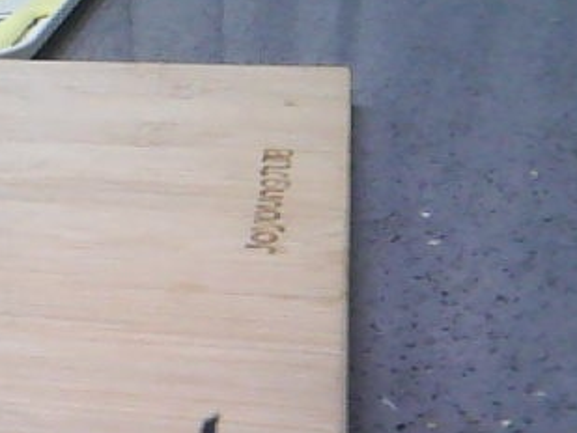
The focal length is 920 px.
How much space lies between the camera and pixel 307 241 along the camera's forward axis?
263mm

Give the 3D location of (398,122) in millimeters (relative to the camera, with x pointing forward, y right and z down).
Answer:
(387, 44, -38)

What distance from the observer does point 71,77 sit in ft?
1.237

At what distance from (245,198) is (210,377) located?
3.48 inches

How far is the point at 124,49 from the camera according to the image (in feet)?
1.524

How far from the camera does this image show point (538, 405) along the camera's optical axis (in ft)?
0.754

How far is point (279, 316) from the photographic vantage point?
0.754ft

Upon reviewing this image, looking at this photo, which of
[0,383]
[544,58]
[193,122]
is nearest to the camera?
[0,383]

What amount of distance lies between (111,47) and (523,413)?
0.311 m

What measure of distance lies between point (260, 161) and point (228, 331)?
0.098 metres

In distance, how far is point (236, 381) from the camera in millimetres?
207

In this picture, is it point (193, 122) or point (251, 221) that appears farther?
point (193, 122)

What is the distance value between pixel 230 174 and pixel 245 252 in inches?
1.94

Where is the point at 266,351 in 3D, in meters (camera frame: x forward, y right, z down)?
(0.217, -0.005, 0.032)

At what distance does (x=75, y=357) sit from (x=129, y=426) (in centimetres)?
2.8

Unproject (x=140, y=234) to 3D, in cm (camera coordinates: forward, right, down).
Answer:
(26.3, -4.2, 0.5)

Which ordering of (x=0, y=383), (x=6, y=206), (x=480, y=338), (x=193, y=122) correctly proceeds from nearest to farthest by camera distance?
1. (x=0, y=383)
2. (x=480, y=338)
3. (x=6, y=206)
4. (x=193, y=122)

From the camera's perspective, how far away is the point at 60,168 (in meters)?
0.300

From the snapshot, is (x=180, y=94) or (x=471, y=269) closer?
(x=471, y=269)

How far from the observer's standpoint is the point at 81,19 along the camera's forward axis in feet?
1.673

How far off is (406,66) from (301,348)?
25.5cm

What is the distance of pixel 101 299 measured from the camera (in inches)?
9.19

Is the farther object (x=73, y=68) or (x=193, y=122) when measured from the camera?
(x=73, y=68)
